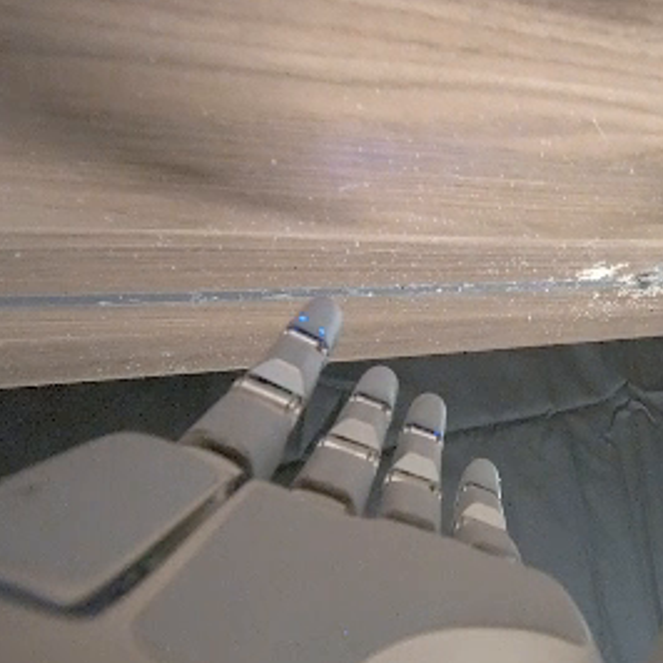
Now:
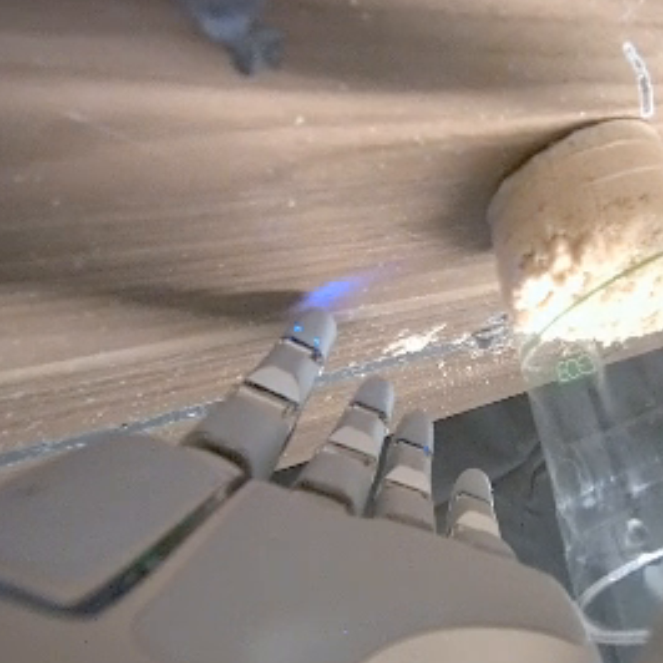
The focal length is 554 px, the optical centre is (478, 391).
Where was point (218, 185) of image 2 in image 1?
[611, 158]
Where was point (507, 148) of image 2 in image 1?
out of view
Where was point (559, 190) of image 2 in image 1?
out of view
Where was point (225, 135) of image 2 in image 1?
[641, 136]
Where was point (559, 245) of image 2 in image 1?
out of view
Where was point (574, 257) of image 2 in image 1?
out of view
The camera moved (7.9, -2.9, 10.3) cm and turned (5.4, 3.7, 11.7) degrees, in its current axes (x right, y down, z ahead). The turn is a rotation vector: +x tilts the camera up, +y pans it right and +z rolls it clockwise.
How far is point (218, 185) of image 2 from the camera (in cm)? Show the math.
Same point in image 1: (611, 158)
Lens distortion: small, but non-square pixels can throw off triangulation
Estimated depth ≈ 12.2 cm
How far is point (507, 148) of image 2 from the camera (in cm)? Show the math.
Same point in image 1: out of view, so can't triangulate
Estimated depth ≈ 15.2 cm
